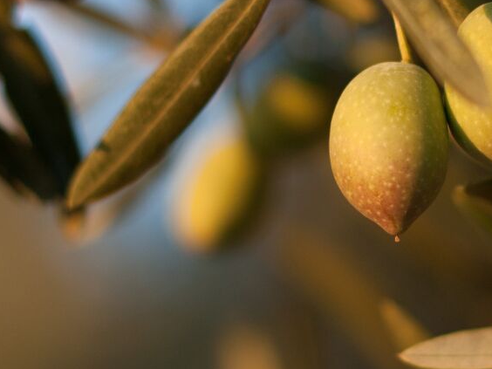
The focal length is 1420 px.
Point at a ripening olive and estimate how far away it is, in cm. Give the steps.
Position in the image: (389, 144)
Opposite edges: (389, 234), (391, 64)
Size in pixels = sqrt((391 - 389)^2 + (234 - 64)^2) = 170 px
Actual size: about 2.2 cm
Distance from the camera = focal length * actual size / size in pixels = 1420 * 2.2 / 170 = 18.4 cm
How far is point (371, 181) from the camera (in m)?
0.185
